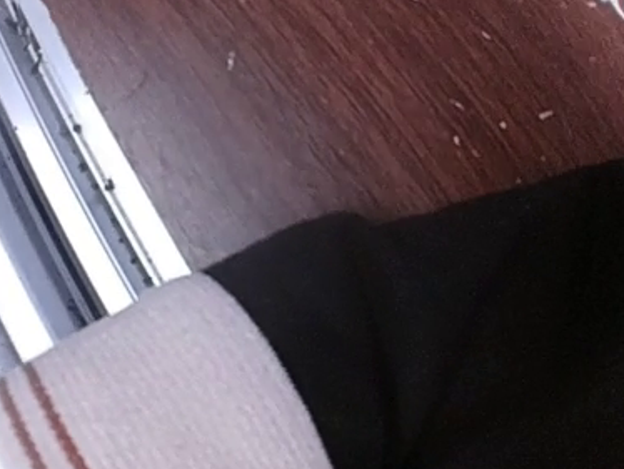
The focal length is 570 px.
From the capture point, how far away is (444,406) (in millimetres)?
91

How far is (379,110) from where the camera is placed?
0.104 metres

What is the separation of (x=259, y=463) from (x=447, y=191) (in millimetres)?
61

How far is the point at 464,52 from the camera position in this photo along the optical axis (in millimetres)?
104

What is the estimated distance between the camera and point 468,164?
0.102 metres

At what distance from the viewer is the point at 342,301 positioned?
0.082 meters

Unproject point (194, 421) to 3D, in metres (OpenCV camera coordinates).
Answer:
(-0.014, 0.023, 0.065)

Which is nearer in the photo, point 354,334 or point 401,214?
point 354,334

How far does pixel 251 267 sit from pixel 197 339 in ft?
0.047

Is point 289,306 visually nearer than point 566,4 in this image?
Yes

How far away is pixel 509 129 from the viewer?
0.102 meters

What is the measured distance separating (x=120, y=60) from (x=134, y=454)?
0.263 feet

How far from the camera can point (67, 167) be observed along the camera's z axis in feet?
0.397

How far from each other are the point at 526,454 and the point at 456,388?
0.019 m

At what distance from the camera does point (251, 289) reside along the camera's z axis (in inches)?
3.05

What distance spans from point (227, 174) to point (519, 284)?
57mm

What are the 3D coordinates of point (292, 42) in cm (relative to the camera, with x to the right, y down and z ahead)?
(-0.3, -3.7, 10.6)

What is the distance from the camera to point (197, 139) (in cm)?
10.7

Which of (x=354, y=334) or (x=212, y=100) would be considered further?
(x=212, y=100)

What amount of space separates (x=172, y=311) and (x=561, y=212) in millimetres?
70

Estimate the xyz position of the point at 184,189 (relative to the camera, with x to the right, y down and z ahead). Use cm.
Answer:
(-2.4, -0.9, 10.6)
